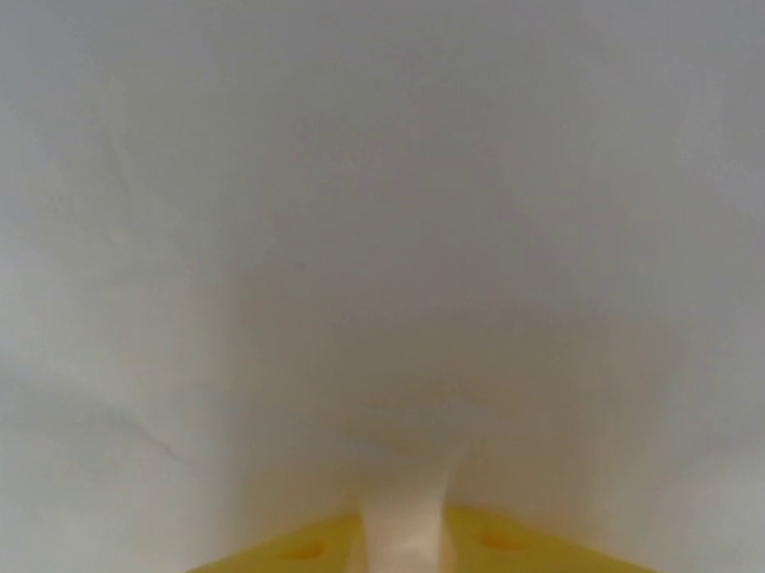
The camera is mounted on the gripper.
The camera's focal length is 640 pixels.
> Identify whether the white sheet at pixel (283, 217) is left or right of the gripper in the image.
left
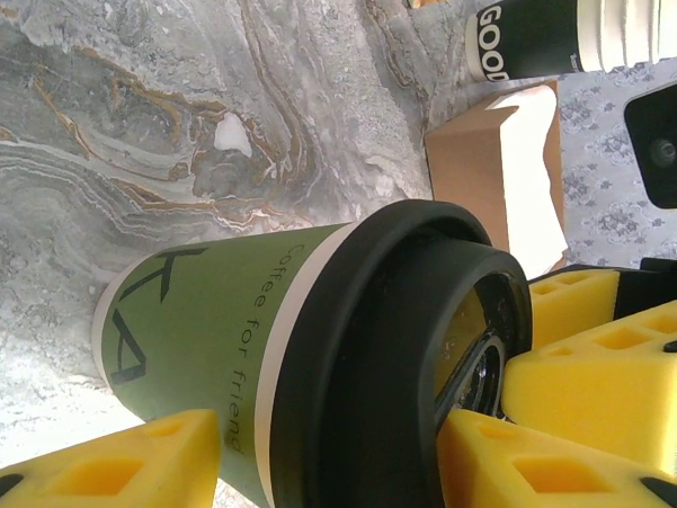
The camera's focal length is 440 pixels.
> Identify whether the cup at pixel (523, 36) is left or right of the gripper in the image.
right
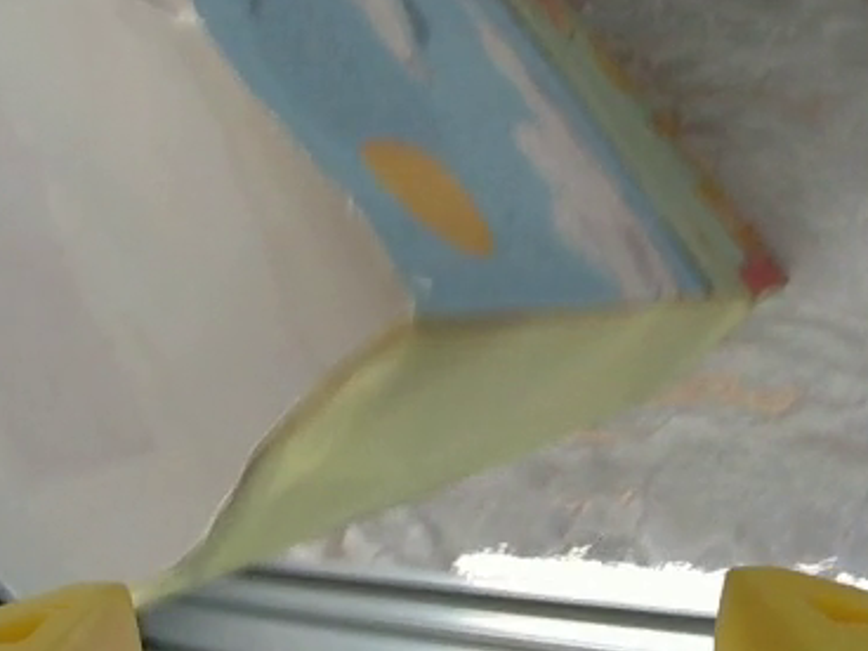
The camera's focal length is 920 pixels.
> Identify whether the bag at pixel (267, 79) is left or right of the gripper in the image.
left
